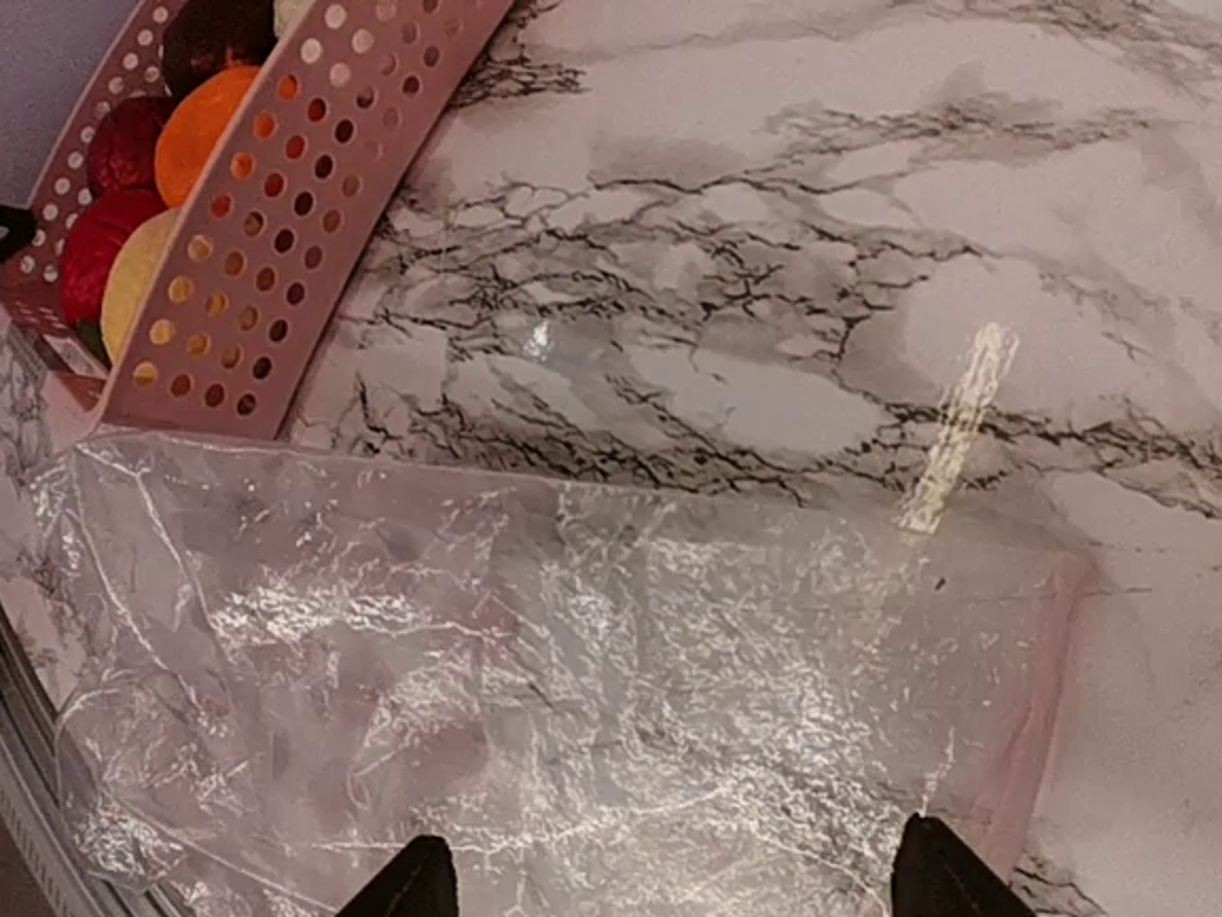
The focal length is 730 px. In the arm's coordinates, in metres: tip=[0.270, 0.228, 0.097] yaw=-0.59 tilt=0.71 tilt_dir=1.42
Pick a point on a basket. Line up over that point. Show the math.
Basket: pixel (350, 94)
Going straight down, the gripper lands at: (786, 761)
Offset right in the image ≈ -0.129 m
Offset up in the image ≈ 0.213 m
Image right, in the arm's axes = (cos(yaw), sin(yaw)) = (cos(-0.59), sin(-0.59)) = (0.831, -0.556)
Image up, in the arm's axes = (-sin(yaw), cos(yaw)) = (0.556, 0.831)
Move = offset right · image right + offset up · image up = -0.129 · (0.831, -0.556) + 0.213 · (0.556, 0.831) = (0.011, 0.249) m
Target = tip + move = (0.270, 0.228) + (0.011, 0.249) = (0.281, 0.477) m
Distance to move = √(0.011² + 0.249²) = 0.249 m
Lined up before moving (within 0.02 m)? 0.249 ≥ 0.02, so no
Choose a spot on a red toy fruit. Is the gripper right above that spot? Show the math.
Red toy fruit: pixel (111, 221)
Going straight down, the gripper lands at: (786, 761)
Offset right in the image ≈ -0.256 m
Offset up in the image ≈ 0.196 m
Image right, in the arm's axes = (cos(yaw), sin(yaw)) = (cos(-0.59), sin(-0.59)) = (0.831, -0.556)
Image up, in the arm's axes = (-sin(yaw), cos(yaw)) = (0.556, 0.831)
Move = offset right · image right + offset up · image up = -0.256 · (0.831, -0.556) + 0.196 · (0.556, 0.831) = (-0.104, 0.305) m
Target = tip + move = (0.270, 0.228) + (-0.104, 0.305) = (0.166, 0.533) m
Distance to move = √((-0.104)² + 0.305²) = 0.322 m
Lined up (within 0.02 m)? 0.322 ≥ 0.02, so no
